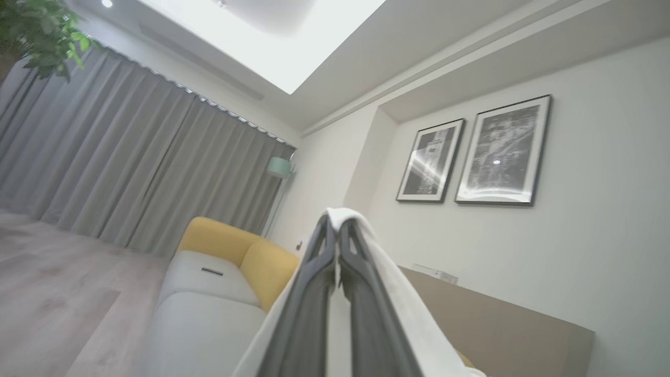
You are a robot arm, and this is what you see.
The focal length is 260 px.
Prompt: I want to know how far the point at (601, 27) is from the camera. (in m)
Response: 1.05 meters

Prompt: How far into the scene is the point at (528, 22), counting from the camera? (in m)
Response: 1.26 meters

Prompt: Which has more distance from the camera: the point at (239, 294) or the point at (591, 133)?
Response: the point at (239, 294)

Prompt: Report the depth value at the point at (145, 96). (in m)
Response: 3.05 meters

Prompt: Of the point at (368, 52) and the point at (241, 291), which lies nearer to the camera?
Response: the point at (241, 291)

